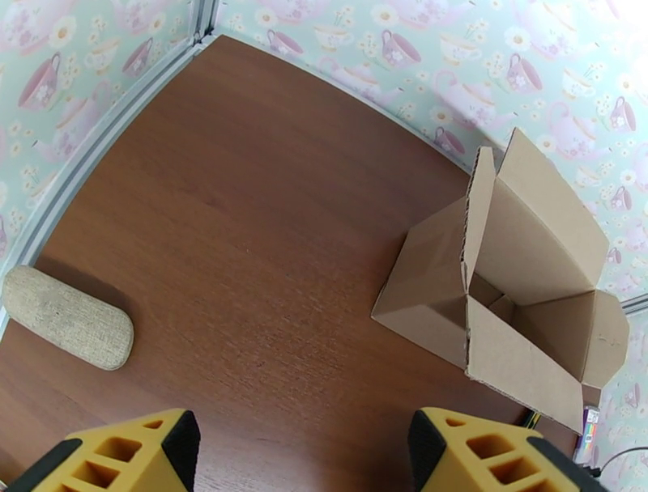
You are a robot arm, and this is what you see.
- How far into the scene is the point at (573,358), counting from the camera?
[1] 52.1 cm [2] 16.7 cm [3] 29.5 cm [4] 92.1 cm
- [3] 29.5 cm
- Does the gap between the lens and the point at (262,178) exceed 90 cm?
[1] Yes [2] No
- [2] No
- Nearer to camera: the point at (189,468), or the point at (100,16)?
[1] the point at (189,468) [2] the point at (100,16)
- [1] the point at (189,468)
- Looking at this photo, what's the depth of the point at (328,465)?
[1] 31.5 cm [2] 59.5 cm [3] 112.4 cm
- [1] 31.5 cm
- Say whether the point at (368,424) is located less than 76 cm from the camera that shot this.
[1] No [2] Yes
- [2] Yes
